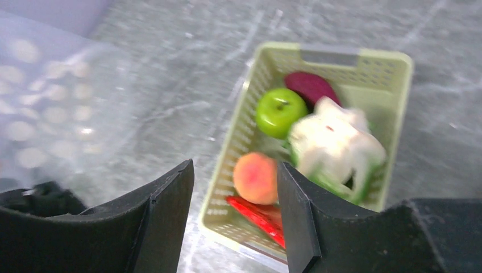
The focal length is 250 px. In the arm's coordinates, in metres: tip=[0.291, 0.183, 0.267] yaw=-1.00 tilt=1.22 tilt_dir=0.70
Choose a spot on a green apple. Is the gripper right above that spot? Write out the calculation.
Green apple: pixel (282, 108)
Spot straight below the gripper: (300, 197)
Error right in the image ≈ -0.007 m
Error up in the image ≈ 0.119 m
Image right, in the arm's axes = (cos(yaw), sin(yaw)) = (cos(-1.00), sin(-1.00)) = (0.540, -0.841)
Image up, in the arm's axes = (-sin(yaw), cos(yaw)) = (0.841, 0.540)
Move = error right × image right + error up × image up = -0.007 × (0.540, -0.841) + 0.119 × (0.841, 0.540) = (0.096, 0.070) m
New position = tip + move = (0.291, 0.183) + (0.096, 0.070) = (0.387, 0.253) m
Distance to move = √(0.096² + 0.070²) = 0.119 m
Lined up (within 0.02 m)? 0.119 ≥ 0.02, so no
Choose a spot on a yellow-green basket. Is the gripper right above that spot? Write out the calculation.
Yellow-green basket: pixel (367, 74)
Spot straight below the gripper: (300, 197)
Error right in the image ≈ 0.114 m
Error up in the image ≈ 0.166 m
Image right, in the arm's axes = (cos(yaw), sin(yaw)) = (cos(-1.00), sin(-1.00)) = (0.540, -0.841)
Image up, in the arm's axes = (-sin(yaw), cos(yaw)) = (0.841, 0.540)
Move = error right × image right + error up × image up = 0.114 × (0.540, -0.841) + 0.166 × (0.841, 0.540) = (0.201, -0.006) m
New position = tip + move = (0.291, 0.183) + (0.201, -0.006) = (0.492, 0.177) m
Distance to move = √(0.201² + (-0.006)²) = 0.201 m
Lined up (within 0.02 m)? 0.201 ≥ 0.02, so no
